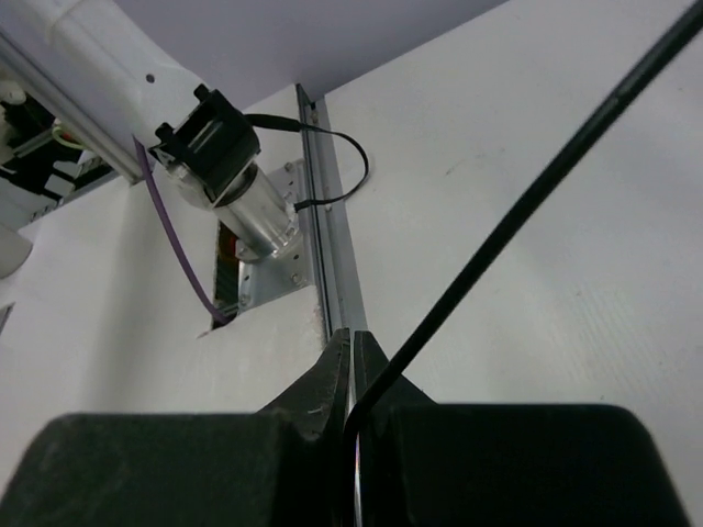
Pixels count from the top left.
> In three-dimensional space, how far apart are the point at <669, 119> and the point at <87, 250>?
Around 74.7 cm, point to point.
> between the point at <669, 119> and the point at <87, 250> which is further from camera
the point at <87, 250>
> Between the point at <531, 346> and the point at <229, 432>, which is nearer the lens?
The point at <229, 432> sits closer.
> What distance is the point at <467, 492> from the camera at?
The camera is 3.3 cm from the point at <467, 492>.
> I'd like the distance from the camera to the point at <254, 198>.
42.1 cm or so.
